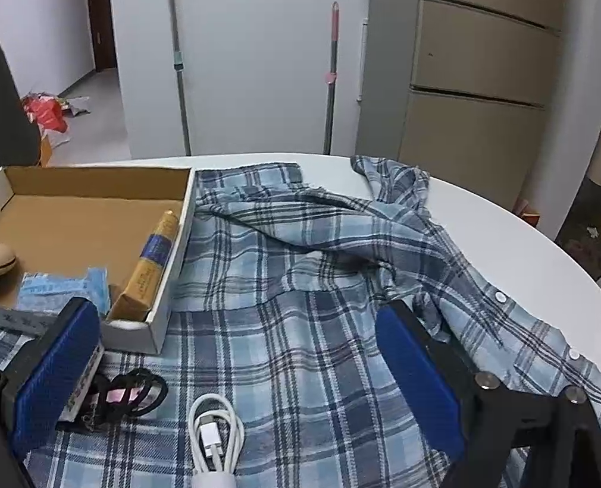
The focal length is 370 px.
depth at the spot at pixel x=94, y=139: 2.089m.
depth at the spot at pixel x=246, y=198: 0.375m.
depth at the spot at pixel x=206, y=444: 0.181m.
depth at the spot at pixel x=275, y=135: 1.416m.
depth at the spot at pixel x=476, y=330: 0.217m.
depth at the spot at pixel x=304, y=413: 0.209m.
